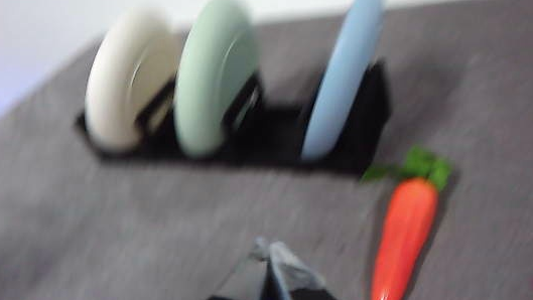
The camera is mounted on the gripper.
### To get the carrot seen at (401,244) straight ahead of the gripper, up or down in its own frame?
down

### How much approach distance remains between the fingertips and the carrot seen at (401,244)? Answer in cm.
21.7 cm

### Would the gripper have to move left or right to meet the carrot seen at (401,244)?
right

